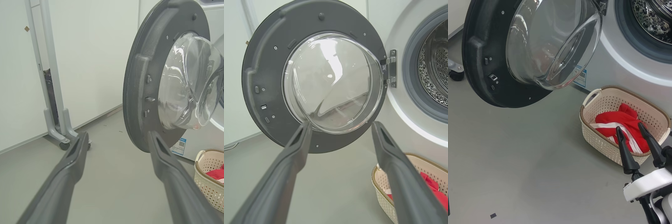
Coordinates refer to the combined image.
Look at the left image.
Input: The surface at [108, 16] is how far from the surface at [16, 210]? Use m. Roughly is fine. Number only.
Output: 1.16
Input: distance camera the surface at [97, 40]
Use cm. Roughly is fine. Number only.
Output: 100
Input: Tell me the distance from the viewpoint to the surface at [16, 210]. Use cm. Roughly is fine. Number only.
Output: 57
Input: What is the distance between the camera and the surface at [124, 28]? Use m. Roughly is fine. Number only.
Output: 1.18
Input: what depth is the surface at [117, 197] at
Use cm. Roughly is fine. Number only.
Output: 61
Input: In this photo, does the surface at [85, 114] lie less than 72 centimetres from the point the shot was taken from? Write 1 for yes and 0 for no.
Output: 0
